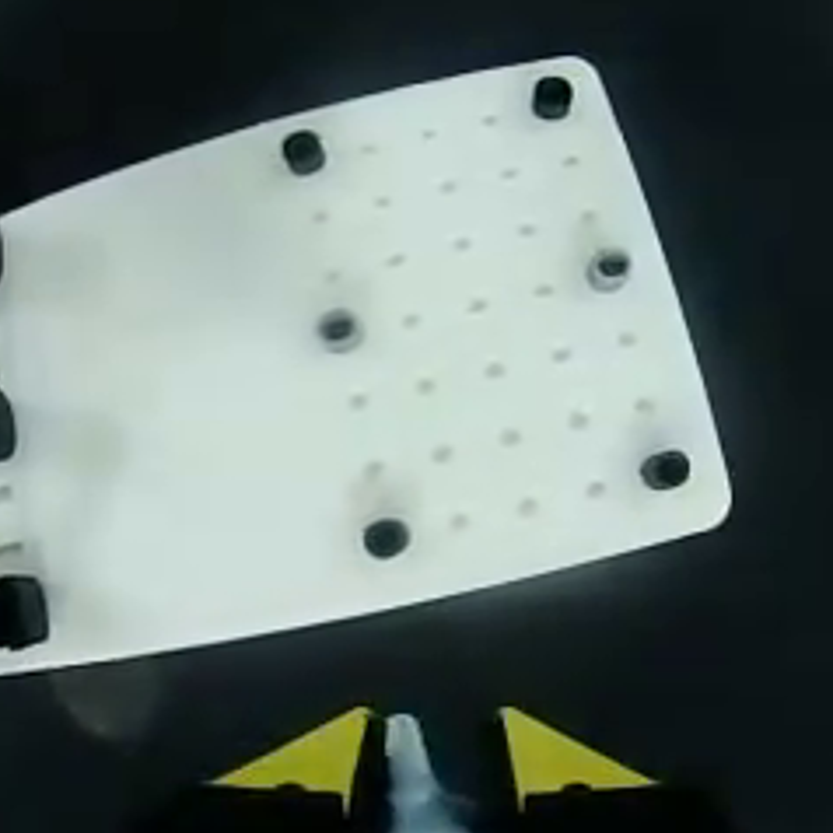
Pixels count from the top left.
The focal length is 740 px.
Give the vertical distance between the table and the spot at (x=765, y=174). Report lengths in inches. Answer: 0.0
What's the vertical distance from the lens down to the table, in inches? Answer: 8.5
